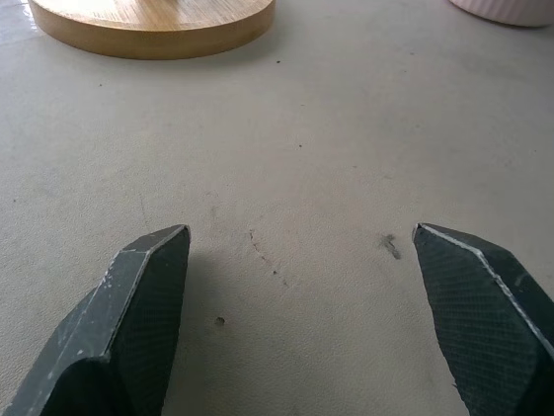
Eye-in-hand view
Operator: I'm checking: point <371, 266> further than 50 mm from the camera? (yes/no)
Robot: yes
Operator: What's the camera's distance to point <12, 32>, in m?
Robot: approx. 0.178 m
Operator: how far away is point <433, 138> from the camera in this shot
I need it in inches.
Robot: approx. 6.1 in
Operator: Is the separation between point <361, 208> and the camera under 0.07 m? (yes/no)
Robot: no
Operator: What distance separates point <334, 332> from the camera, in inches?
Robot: approx. 3.8 in
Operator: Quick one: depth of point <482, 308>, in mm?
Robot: approx. 73 mm
